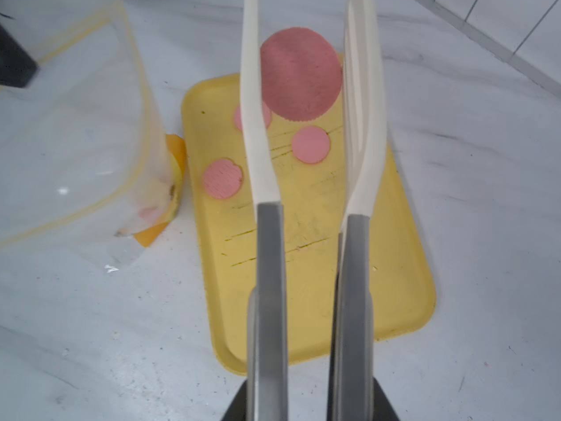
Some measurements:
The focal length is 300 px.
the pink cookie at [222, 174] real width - 42 millimetres
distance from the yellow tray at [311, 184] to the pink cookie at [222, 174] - 97 millimetres
